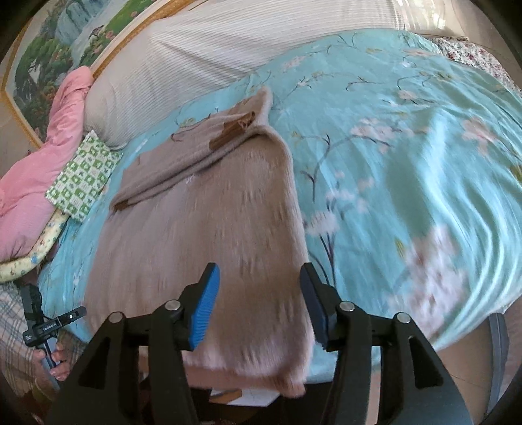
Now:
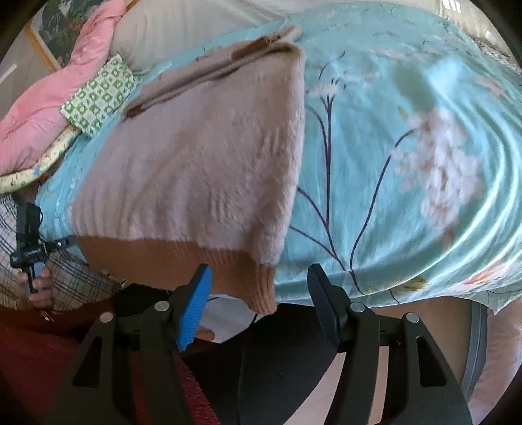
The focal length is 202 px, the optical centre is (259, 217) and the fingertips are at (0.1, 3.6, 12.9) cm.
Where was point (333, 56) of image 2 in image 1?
[319, 150]
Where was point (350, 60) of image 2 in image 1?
[339, 157]
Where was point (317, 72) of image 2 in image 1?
[309, 185]
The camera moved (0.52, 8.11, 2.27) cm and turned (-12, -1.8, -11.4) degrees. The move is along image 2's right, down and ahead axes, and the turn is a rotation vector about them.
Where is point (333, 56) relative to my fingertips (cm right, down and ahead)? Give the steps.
Match in image 1: (319, 150)
Lens distortion: too large to triangulate
Estimated depth ≈ 15.8 cm
Right of the camera ≈ 8.1 cm
Down from the camera ≈ -17.6 cm
From the fingertips = (right, down, depth) − fingertips = (8.1, -17.6, 15.8) − (0.1, 3.6, 12.9) = (8.0, -21.2, 2.9) cm
Between the fingers? no
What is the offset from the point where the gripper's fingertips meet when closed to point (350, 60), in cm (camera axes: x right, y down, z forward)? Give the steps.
Match in image 1: (339, 157)
Lens distortion: too large to triangulate
Estimated depth ≈ 14.2 cm
Right of the camera ≈ 9.2 cm
Down from the camera ≈ -15.8 cm
From the fingertips = (right, down, depth) − fingertips = (9.2, -15.8, 14.2) − (0.1, 3.6, 12.9) = (9.1, -19.4, 1.3) cm
Between the fingers? no
